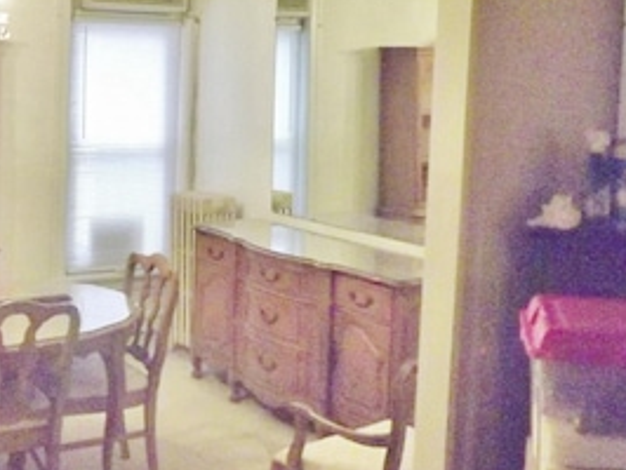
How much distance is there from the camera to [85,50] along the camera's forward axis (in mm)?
5751

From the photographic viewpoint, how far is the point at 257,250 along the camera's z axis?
15.9 ft

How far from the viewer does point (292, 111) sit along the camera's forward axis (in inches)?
214

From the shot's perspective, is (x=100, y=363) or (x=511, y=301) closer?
(x=511, y=301)

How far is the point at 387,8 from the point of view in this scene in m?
4.87

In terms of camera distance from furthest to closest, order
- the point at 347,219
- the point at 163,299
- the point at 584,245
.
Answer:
the point at 347,219 > the point at 163,299 > the point at 584,245

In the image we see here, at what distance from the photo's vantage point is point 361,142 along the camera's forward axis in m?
5.06

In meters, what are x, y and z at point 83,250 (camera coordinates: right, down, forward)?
(-1.28, 0.09, 5.89)

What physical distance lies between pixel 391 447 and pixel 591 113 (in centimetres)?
108

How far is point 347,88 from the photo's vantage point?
5.13 m

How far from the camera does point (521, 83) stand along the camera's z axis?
8.62 feet

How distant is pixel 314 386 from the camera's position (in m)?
4.58

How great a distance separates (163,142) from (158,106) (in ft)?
0.67

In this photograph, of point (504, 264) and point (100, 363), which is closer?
point (504, 264)

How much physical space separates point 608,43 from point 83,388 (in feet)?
7.68

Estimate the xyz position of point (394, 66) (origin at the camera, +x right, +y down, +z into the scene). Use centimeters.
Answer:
(36, -75, 486)

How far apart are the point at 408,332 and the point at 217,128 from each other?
231 centimetres

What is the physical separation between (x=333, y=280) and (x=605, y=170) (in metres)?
1.96

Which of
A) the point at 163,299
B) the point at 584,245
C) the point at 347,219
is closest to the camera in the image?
the point at 584,245

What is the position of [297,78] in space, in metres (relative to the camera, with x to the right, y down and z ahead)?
(-0.08, -0.78, 5.39)

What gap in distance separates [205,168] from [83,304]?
6.65ft

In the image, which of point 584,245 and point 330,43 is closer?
point 584,245

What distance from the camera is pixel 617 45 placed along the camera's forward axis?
270 cm
